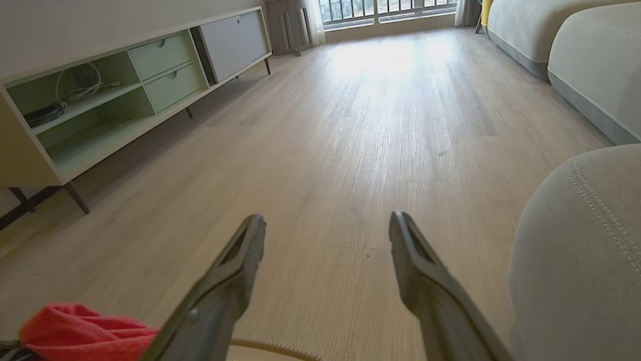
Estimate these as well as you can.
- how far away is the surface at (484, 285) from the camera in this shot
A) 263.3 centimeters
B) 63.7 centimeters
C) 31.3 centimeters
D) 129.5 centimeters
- B
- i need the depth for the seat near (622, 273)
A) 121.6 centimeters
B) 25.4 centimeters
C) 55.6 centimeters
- B
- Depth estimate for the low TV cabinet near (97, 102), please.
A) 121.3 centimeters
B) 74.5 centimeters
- A
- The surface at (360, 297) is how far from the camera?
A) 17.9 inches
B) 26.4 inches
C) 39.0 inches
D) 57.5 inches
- B
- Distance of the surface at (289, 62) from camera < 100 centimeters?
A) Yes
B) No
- B
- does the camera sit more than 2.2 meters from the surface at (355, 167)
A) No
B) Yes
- A
